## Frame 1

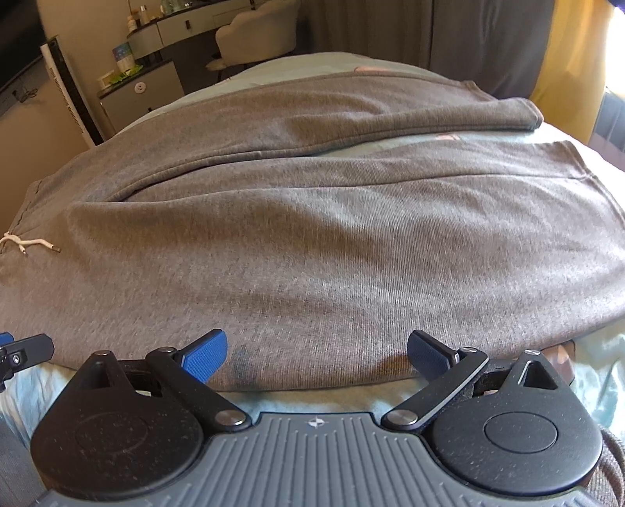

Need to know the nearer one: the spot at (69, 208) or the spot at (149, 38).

The spot at (69, 208).

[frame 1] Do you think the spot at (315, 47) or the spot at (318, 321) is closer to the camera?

The spot at (318, 321).

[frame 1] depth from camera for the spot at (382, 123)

32.3 cm.

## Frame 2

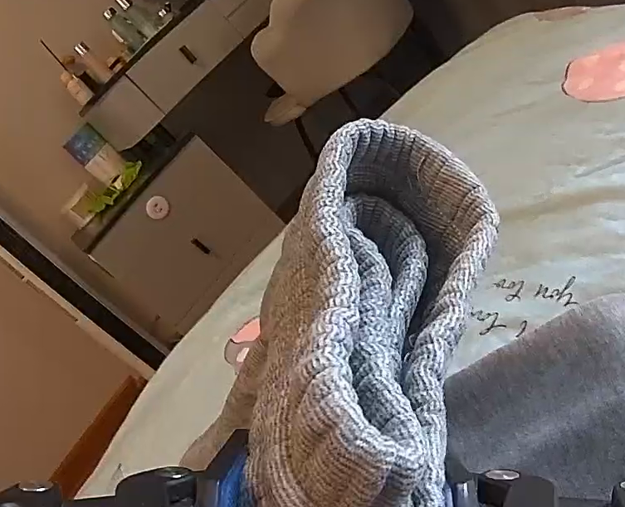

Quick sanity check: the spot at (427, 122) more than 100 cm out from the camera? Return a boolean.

False

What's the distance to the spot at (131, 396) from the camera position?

198.1 cm.

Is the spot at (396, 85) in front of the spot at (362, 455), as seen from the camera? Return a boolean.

False

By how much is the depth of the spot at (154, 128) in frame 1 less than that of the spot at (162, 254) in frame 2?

111.4 cm.

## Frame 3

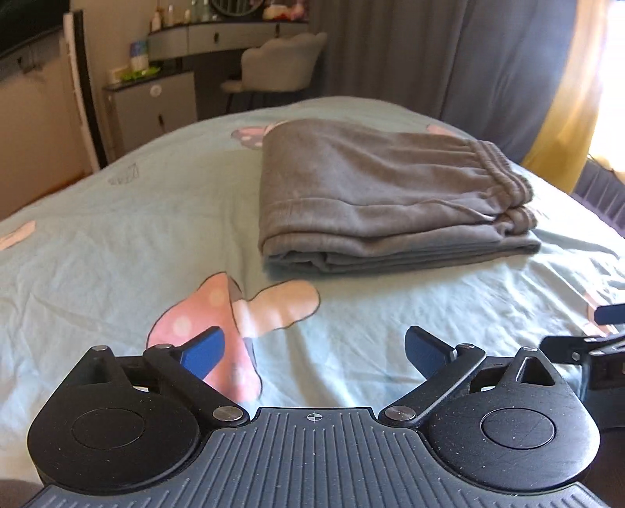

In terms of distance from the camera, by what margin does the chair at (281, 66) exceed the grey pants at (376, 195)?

100.0 cm.

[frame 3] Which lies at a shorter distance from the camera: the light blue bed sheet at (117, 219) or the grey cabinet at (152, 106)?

The light blue bed sheet.

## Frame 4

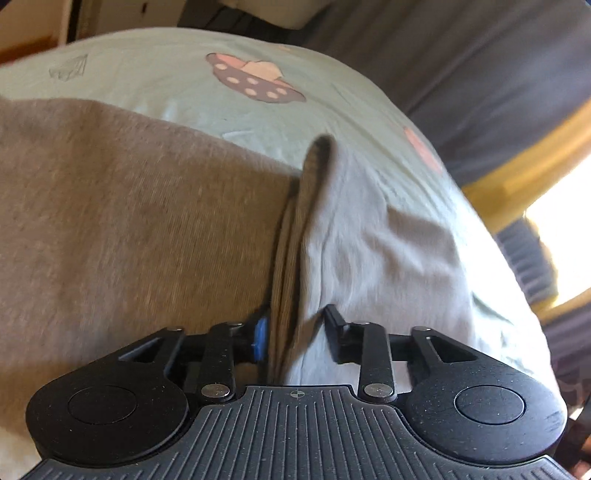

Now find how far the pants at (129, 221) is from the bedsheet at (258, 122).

18.9 cm.

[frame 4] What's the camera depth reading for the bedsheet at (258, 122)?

27.5 cm.

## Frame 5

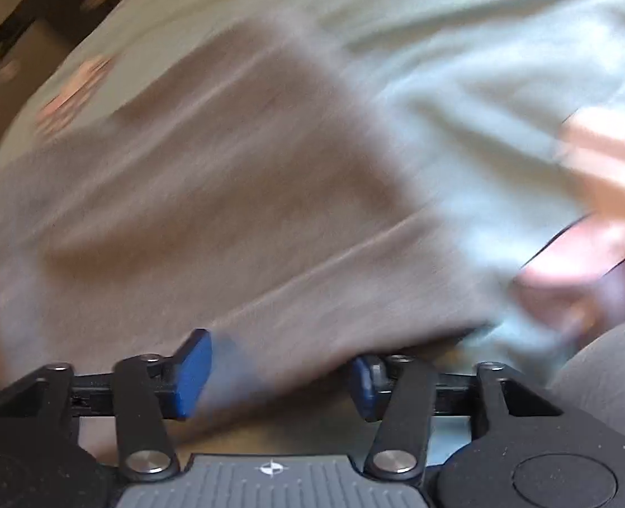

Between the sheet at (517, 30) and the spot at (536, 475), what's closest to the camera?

The spot at (536, 475).

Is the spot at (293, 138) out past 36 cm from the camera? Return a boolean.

False

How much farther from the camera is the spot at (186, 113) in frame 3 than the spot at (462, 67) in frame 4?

30.2 cm.

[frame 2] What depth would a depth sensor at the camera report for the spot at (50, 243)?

174.2 cm.

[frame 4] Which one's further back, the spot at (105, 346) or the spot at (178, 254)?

The spot at (178, 254).

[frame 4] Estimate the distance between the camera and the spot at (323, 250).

15.0 cm.

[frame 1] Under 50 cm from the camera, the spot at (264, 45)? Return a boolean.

False

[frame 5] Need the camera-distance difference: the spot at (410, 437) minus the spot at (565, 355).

-6.8 cm.

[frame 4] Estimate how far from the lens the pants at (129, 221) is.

13.7 cm.

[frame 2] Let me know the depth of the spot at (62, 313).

186.2 cm.

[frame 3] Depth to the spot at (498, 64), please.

88.6 cm.

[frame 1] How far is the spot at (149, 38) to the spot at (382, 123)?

142.7 cm.

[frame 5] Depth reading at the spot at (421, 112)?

21.3 cm.

